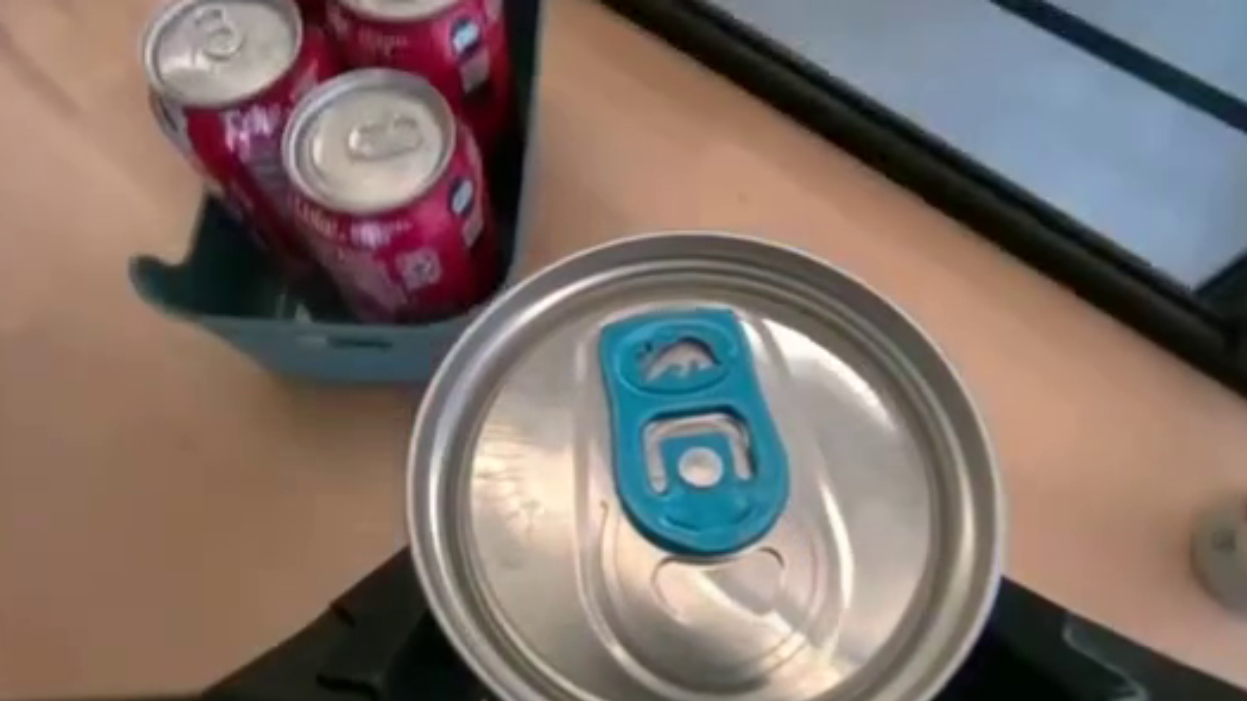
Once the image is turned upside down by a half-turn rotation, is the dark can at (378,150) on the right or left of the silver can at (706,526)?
Right.
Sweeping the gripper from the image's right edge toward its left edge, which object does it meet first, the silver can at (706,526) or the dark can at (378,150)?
The silver can.
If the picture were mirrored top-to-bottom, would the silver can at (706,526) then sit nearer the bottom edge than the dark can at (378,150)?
No.
